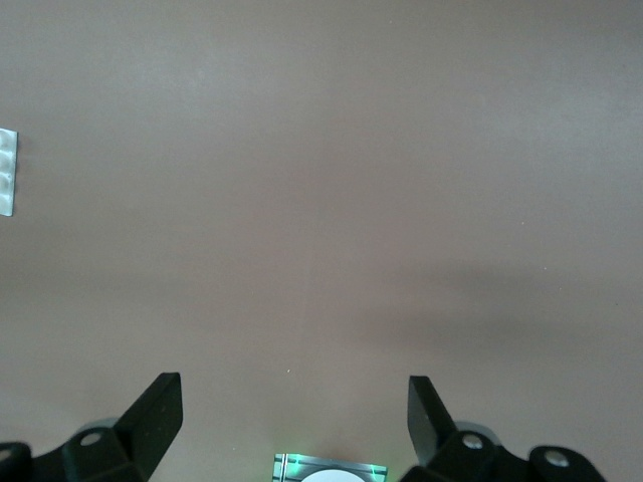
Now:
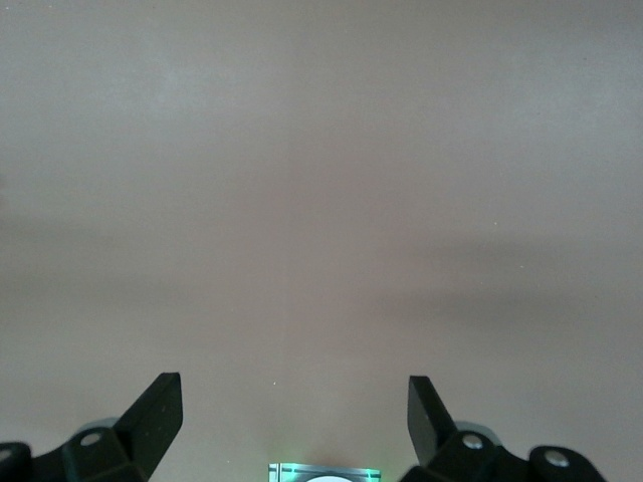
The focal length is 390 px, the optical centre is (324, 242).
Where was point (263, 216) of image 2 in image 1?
[293, 200]
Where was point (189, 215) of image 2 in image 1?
[218, 193]
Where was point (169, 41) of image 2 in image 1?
[214, 18]
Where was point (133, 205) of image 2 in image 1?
[162, 179]
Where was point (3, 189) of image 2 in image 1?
[32, 154]
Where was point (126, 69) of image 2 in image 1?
[168, 43]
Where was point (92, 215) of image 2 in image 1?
[120, 187]
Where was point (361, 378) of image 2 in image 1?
[376, 371]
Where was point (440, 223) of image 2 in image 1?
[468, 219]
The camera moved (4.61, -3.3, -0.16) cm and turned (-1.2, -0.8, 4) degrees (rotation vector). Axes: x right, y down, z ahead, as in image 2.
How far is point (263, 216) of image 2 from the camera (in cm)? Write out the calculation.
Match in image 1: (293, 200)
Lens distortion: small
Corrected for the turn = (293, 200) rotated by (1.2, 0.8, -4) degrees = (295, 194)
Disparity in x = 295 - 263 = 32 px
Pixels from centre = 295 - 324 = -29 px
Depth = (focal length * move right - pixels from centre * move ahead) / disparity = (390 * 4.61 - (-29) * (-0.16)) / 32 = (1797.9 - 4.64) / 32 = 1793.26 / 32 = 56.0 cm
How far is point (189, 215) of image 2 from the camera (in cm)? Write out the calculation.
Match in image 1: (218, 193)
Lens distortion: small
Corrected for the turn = (218, 193) rotated by (1.2, 0.8, -4) degrees = (220, 192)
Disparity in x = 220 - 189 = 31 px
Pixels from centre = 220 - 324 = -104 px
Depth = (focal length * move right - pixels from centre * move ahead) / disparity = (390 * 4.61 - (-104) * (-0.16)) / 31 = (1797.9 - 16.64) / 31 = 1781.26 / 31 = 57.5 cm
